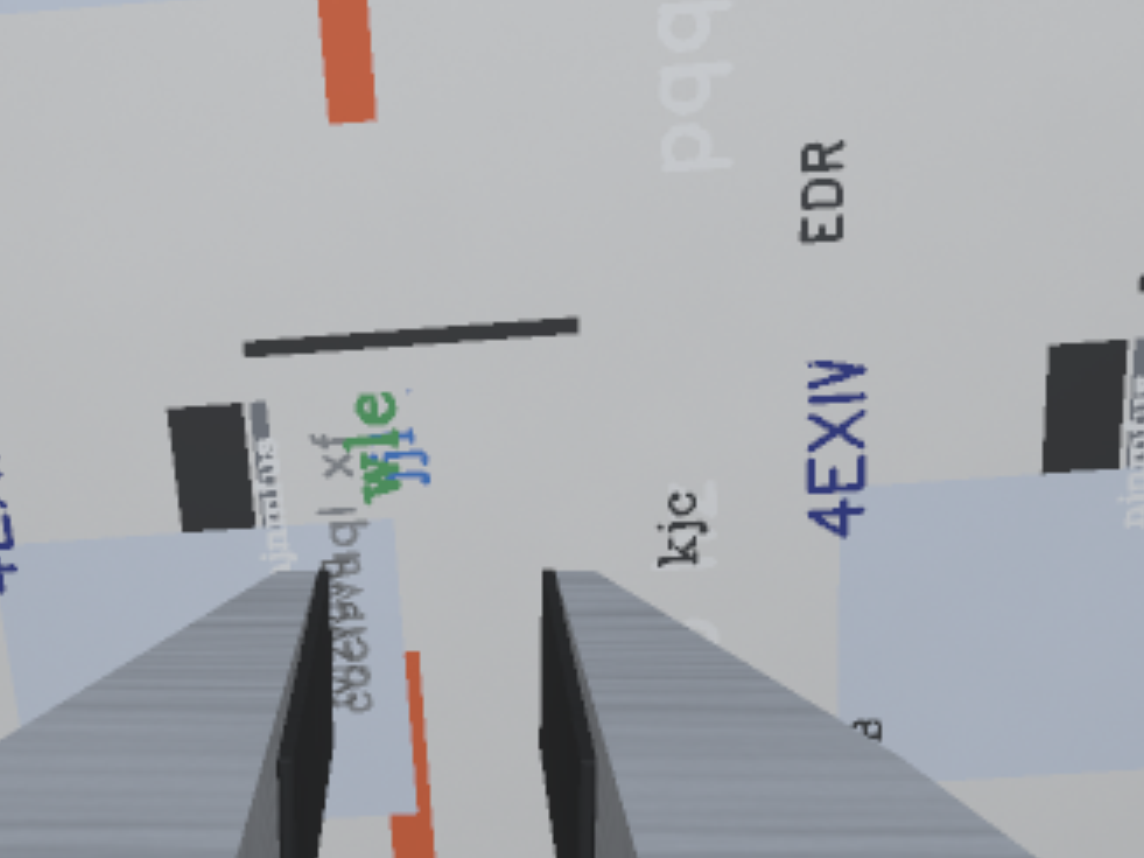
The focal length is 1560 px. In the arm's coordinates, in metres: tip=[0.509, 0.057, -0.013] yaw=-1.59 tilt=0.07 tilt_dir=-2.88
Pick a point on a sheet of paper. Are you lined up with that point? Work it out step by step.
Sheet of paper: at (400, 341)
Where the gripper would land: (425, 425)
Gap right in the picture ≈ -0.003 m
Gap up in the picture ≈ 0.011 m
Picture right, in the arm's axes = (cos(yaw), sin(yaw)) = (cos(-1.59), sin(-1.59)) = (-0.019, -1.000)
Picture up, in the arm's axes = (-sin(yaw), cos(yaw)) = (1.000, -0.019)
Move = gap right · picture right + gap up · picture up = -0.003 · (-0.019, -1.000) + 0.011 · (1.000, -0.019) = (0.011, 0.003) m
Goal = tip + move = (0.509, 0.057) + (0.011, 0.003) = (0.520, 0.060) m
Length of the move = √(0.011² + 0.003²) = 0.011 m
Lined up (within 0.02 m)? 0.011 < 0.02, so yes
